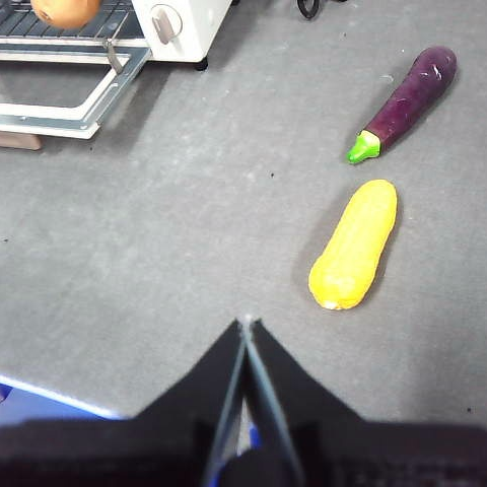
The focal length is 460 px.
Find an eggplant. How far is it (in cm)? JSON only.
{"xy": [431, 73], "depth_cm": 45.1}
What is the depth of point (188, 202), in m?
0.458
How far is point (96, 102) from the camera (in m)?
0.485
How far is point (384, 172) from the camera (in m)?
0.443
